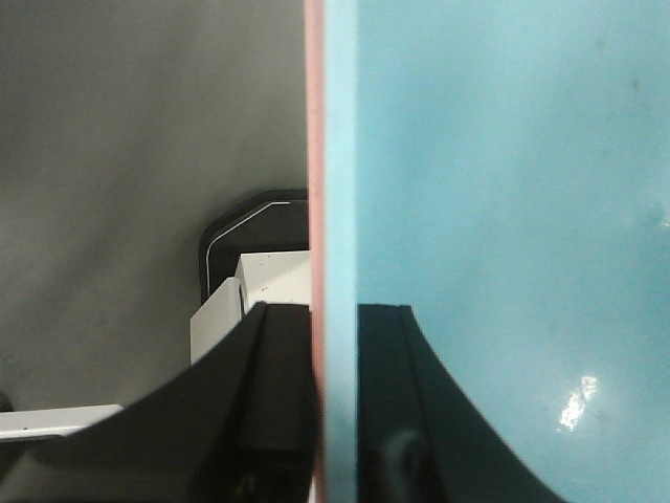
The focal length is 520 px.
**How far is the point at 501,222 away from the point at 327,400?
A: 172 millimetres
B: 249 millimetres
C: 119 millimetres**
C

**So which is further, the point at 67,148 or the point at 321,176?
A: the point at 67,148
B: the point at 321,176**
A

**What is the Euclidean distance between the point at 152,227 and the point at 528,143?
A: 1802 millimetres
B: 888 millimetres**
B

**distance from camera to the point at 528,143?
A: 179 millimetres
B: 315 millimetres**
A

